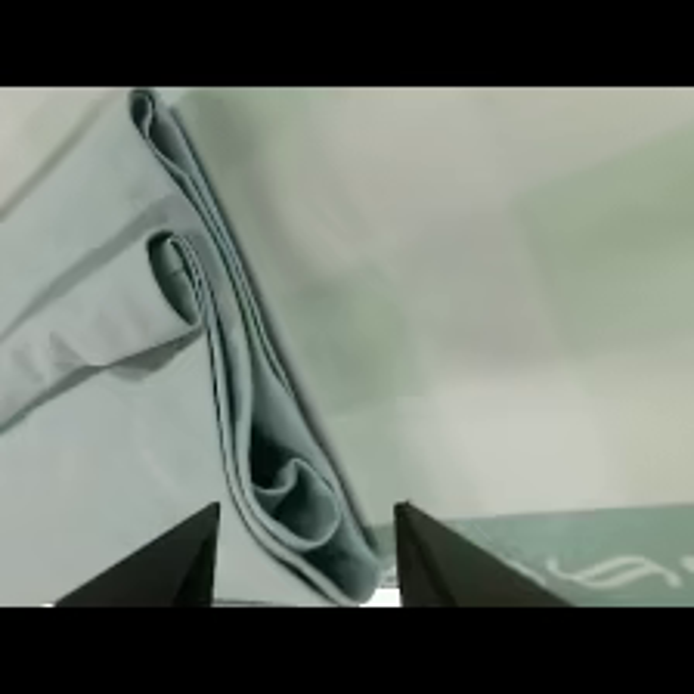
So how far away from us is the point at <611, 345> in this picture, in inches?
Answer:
6.9 in
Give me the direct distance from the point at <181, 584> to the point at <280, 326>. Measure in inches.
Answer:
4.4 in
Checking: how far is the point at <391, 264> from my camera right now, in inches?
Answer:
8.0 in
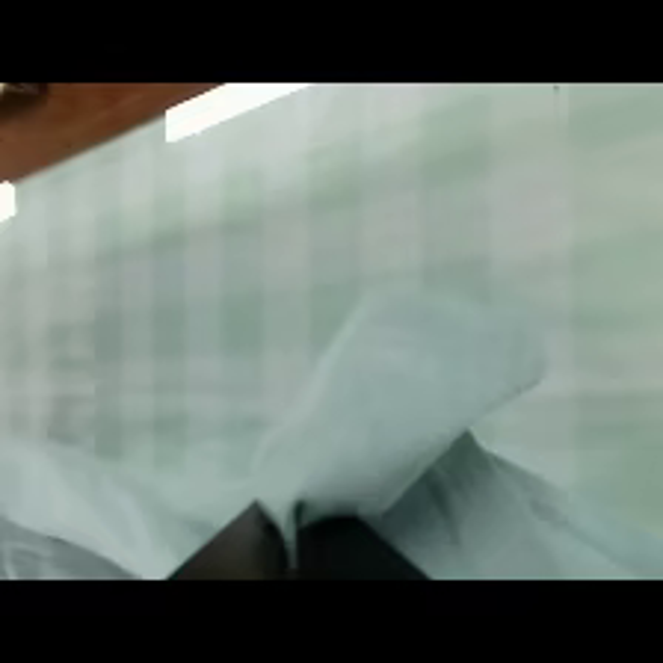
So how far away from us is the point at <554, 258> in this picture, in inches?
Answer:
12.2 in
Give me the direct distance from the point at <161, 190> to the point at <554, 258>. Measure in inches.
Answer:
12.1 in
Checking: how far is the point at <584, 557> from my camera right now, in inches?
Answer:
11.8 in
